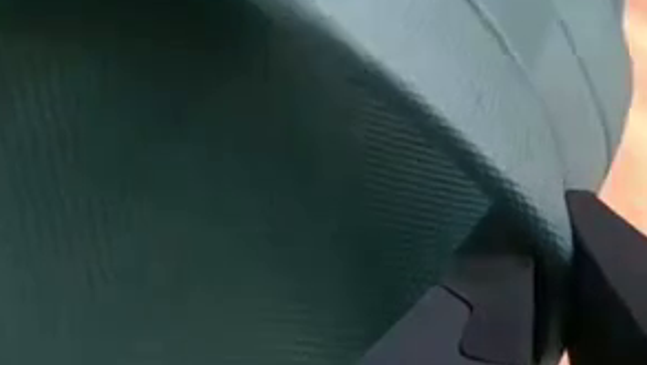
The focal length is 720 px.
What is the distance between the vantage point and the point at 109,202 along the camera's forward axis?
0.473 feet

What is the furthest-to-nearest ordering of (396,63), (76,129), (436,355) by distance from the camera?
(76,129) → (396,63) → (436,355)

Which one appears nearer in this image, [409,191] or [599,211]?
[599,211]

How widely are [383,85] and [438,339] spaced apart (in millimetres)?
36

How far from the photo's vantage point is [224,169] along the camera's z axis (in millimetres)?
150

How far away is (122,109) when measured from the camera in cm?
14.4

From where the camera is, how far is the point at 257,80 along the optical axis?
150 mm

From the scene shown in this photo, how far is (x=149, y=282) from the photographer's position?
5.70 inches

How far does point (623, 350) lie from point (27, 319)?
106mm

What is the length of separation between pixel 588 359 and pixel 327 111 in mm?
82

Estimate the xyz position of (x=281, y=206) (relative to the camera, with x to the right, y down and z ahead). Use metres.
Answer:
(-0.007, 0.005, 0.149)

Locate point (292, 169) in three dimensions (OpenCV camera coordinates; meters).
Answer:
(-0.005, -0.003, 0.150)

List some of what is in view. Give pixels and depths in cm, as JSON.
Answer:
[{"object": "wide ribbed strap", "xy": [535, 222], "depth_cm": 8.7}]

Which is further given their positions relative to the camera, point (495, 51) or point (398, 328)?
point (495, 51)

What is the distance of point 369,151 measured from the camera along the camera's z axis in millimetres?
145

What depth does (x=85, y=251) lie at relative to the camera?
0.14m

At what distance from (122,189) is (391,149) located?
5.0 cm

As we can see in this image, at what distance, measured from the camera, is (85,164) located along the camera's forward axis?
0.14m
